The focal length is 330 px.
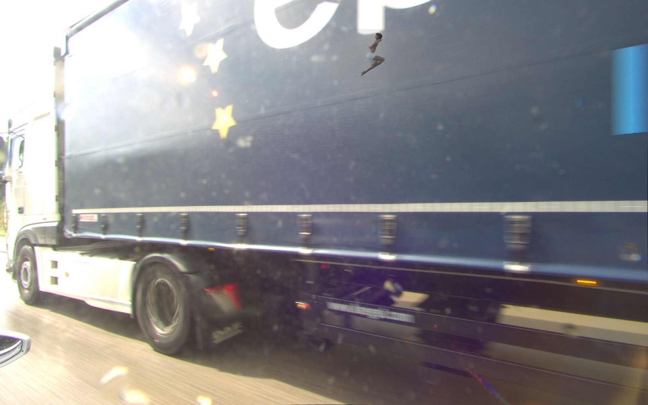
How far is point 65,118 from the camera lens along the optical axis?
490cm

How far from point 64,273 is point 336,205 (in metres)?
4.54

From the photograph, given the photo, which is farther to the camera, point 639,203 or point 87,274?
point 87,274

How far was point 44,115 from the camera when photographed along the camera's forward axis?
524cm

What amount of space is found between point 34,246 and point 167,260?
3.57m

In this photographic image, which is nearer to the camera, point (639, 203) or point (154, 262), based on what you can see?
point (639, 203)

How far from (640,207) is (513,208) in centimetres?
49

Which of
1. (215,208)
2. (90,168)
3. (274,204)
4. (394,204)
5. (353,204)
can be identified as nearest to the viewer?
(394,204)

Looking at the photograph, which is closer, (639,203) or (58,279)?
(639,203)

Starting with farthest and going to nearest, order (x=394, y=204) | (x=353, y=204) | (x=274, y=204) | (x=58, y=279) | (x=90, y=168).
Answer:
(x=58, y=279)
(x=90, y=168)
(x=274, y=204)
(x=353, y=204)
(x=394, y=204)

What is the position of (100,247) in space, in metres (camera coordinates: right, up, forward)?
(-3.44, -0.57, 5.10)

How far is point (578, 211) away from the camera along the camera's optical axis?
1.58m

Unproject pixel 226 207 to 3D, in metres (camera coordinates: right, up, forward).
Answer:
(-0.86, 0.01, 2.91)

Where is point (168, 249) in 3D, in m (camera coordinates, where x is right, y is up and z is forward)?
(-2.10, -0.53, 4.46)

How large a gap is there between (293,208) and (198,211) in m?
1.19

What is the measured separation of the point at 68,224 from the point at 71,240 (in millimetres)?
255

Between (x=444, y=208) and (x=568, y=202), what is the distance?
569 millimetres

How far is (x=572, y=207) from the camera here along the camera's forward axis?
160 centimetres

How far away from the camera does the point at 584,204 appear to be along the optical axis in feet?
5.16

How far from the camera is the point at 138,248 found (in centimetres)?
491

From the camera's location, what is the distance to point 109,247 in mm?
5165

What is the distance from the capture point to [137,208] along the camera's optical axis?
3682 millimetres

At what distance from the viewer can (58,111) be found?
5.00m
